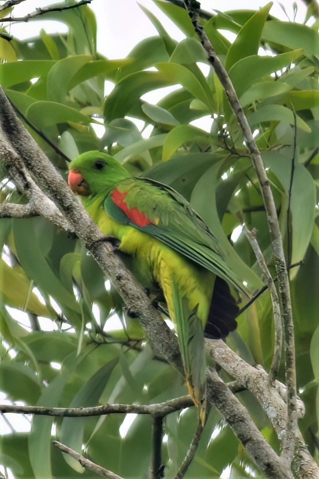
The physical length of the parrot at (163, 254) comes to roughly 11.8 in.
The parrot at (163, 254) has a depth from the camera of 31.0 in.
The width across the parrot at (163, 254) works out to 3.6 in.
